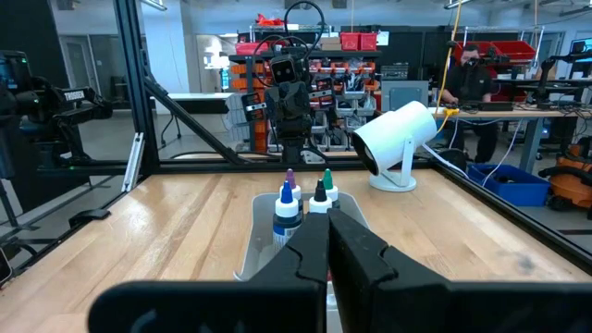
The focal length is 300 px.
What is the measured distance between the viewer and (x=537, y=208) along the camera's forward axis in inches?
94.53

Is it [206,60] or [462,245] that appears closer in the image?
[462,245]

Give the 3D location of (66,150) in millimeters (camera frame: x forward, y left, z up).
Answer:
(762, 593, 45)

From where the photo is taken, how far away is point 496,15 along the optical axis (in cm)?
433.4

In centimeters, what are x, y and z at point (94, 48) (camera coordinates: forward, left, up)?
(429.1, 292.7, 172.0)

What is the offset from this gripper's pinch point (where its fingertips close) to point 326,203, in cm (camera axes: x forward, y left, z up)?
(24.6, -2.3, -2.3)

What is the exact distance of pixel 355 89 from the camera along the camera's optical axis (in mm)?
2266

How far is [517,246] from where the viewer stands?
17.13 inches

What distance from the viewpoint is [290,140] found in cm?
75.2

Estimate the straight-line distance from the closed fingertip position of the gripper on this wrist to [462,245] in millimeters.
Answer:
415

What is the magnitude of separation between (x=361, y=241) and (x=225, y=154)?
0.711 metres

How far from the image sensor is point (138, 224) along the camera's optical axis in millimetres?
510

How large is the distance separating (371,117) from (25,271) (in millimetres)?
2166

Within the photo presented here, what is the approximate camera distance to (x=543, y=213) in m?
2.338

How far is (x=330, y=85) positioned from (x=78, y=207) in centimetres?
230.1

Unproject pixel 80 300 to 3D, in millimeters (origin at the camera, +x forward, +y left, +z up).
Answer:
(342, 250, -152)

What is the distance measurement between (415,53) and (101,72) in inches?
180.30

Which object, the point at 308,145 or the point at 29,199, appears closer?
the point at 308,145

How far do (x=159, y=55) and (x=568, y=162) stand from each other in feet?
16.373

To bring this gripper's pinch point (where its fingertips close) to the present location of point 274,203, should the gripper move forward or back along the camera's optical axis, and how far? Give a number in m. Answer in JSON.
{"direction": "forward", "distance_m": 0.312}

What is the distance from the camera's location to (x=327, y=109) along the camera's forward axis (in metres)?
2.320

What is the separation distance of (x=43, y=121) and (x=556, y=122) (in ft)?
14.514

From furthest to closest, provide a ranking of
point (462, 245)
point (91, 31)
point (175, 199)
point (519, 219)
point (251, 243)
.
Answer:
point (91, 31) → point (175, 199) → point (519, 219) → point (462, 245) → point (251, 243)

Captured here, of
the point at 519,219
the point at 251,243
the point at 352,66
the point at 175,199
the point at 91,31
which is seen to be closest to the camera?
the point at 251,243

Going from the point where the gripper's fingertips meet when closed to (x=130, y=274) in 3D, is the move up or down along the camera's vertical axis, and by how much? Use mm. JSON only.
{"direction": "down", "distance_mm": 119}

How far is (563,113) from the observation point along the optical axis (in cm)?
237.7

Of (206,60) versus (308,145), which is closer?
(308,145)
